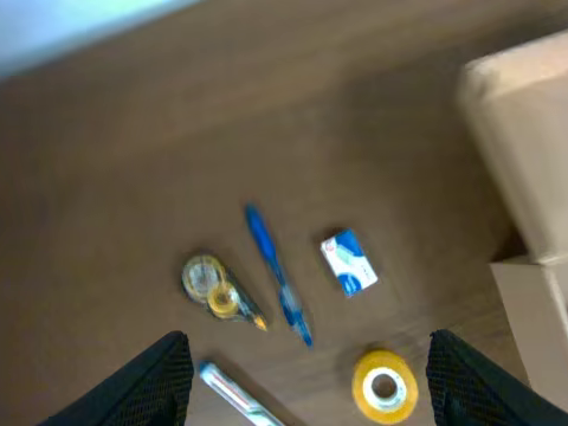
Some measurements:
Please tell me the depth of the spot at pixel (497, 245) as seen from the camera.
Its depth is about 333 mm.
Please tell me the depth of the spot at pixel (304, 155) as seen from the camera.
Its depth is about 378 mm.
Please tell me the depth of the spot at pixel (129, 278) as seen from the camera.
Its depth is about 397 mm.
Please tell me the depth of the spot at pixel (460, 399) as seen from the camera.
Its depth is about 74 mm.
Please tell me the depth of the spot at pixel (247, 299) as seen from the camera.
Its depth is about 365 mm.
